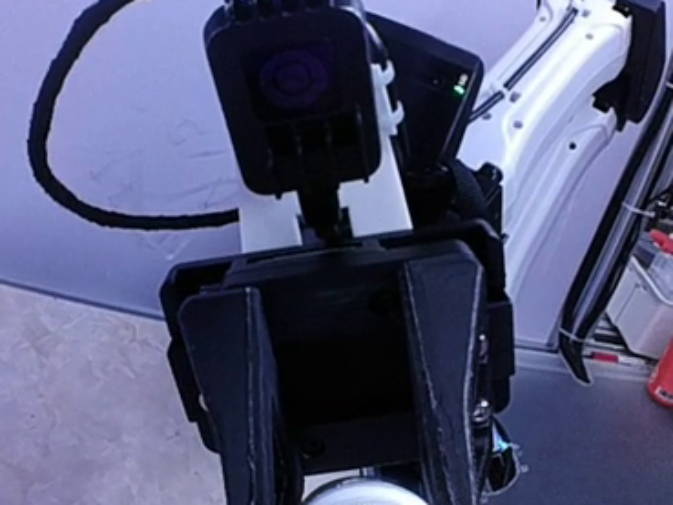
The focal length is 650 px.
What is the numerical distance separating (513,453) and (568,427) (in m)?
0.101

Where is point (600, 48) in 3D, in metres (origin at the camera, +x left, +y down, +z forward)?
(-0.168, -0.129, 0.373)

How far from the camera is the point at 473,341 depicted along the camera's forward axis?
14.1 cm

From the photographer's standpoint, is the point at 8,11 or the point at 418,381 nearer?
the point at 418,381

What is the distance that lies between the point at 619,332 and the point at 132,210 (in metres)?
0.670

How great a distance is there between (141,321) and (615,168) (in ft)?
1.743

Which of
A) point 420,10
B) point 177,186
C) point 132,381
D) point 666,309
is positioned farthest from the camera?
point 666,309

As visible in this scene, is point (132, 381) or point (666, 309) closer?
point (132, 381)

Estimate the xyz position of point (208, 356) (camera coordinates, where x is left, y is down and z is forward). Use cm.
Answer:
(3.0, 2.5, 14.9)

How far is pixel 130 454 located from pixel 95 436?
1.27 inches

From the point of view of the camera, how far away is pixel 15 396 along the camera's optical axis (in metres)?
0.471

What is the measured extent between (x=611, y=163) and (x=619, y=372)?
0.914ft

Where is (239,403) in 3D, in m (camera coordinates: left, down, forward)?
(0.021, 0.033, 0.137)

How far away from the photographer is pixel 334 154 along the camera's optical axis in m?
0.151

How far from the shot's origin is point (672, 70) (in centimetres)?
61.8

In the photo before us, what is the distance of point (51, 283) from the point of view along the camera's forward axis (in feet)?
2.257

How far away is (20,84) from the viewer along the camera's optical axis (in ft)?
1.914

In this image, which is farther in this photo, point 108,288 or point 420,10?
point 108,288

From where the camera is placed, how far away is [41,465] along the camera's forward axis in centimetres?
42.1

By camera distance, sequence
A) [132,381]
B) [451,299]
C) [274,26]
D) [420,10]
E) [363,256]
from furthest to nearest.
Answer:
[420,10] → [132,381] → [363,256] → [451,299] → [274,26]

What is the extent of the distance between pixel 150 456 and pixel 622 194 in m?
0.558

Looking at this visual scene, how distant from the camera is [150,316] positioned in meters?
0.636

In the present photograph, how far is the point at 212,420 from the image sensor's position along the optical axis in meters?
0.136
